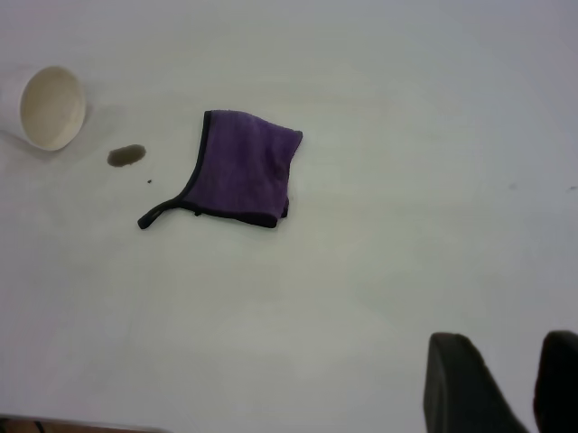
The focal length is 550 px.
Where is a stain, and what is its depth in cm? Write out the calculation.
Location: (125, 156)
Opposite edges: (107, 161), (146, 150)
Apparent size = √((146 - 107)² + (161 - 150)²) = 41 px
Actual size ≈ 4.3 cm
Depth = focal length · actual size / apparent size = 550 · 4.3 / 41 = 57.7 cm
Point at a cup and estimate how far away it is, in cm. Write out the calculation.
Location: (50, 107)
Opposite edges: (43, 68), (43, 150)
Apparent size = 150 - 68 = 82 px
Actual size ≈ 8.5 cm
Depth = focal length · actual size / apparent size = 550 · 8.5 / 82 = 57.0 cm
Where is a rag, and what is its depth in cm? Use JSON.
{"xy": [245, 172], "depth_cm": 56.4}
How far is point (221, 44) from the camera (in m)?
0.675
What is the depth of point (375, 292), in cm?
50.1
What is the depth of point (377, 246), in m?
0.525
